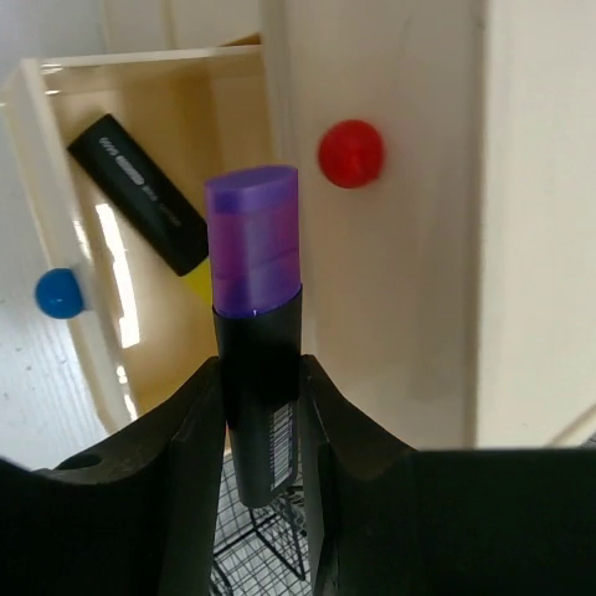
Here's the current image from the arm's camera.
Would the black marker at pixel (x=135, y=191) be left of centre in a horizontally flipped copy of this image?
Answer:
no
Suppose the image were accidentally flipped horizontally. Would the black marker at pixel (x=135, y=191) then show up to the left or right of the purple-capped marker at pixel (x=251, y=242)?
Answer:
right
When painting this scene from back to front, would the black marker at pixel (x=135, y=191) be painted after the purple-capped marker at pixel (x=251, y=242)?
Answer:
no
